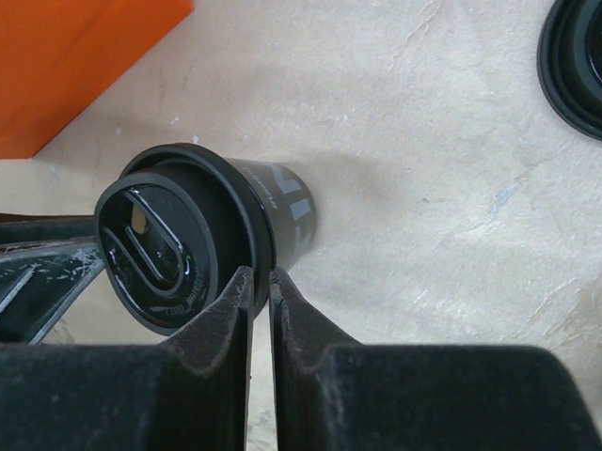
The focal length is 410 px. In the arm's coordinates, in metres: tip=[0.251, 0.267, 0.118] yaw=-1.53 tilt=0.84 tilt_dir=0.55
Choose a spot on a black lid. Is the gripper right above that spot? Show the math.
Black lid: pixel (596, 54)
Spot straight below the gripper: (348, 227)
Offset right in the picture ~ 0.106 m
Offset up in the picture ~ 0.084 m
Picture right, in the arm's axes = (cos(yaw), sin(yaw)) = (cos(-1.53), sin(-1.53)) = (0.041, -0.999)
Picture up, in the arm's axes = (-sin(yaw), cos(yaw)) = (0.999, 0.041)
Move = offset right * picture right + offset up * picture up = 0.106 * (0.041, -0.999) + 0.084 * (0.999, 0.041) = (0.088, -0.102) m
Target = tip + move = (0.251, 0.267) + (0.088, -0.102) = (0.339, 0.165) m
Length of the move = sqrt(0.088**2 + (-0.102)**2) = 0.135 m
Lined up (within 0.02 m)? 0.135 >= 0.02, so no
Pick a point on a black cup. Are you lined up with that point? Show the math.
Black cup: pixel (200, 215)
Spot straight below the gripper: (348, 227)
Offset right in the picture ~ -0.022 m
Offset up in the picture ~ 0.021 m
Picture right, in the arm's axes = (cos(yaw), sin(yaw)) = (cos(-1.53), sin(-1.53)) = (0.041, -0.999)
Picture up, in the arm's axes = (-sin(yaw), cos(yaw)) = (0.999, 0.041)
Move = offset right * picture right + offset up * picture up = -0.022 * (0.041, -0.999) + 0.021 * (0.999, 0.041) = (0.020, 0.023) m
Target = tip + move = (0.251, 0.267) + (0.020, 0.023) = (0.271, 0.290) m
Length of the move = sqrt(0.020**2 + 0.023**2) = 0.030 m
Lined up (within 0.02 m)? 0.030 >= 0.02, so no
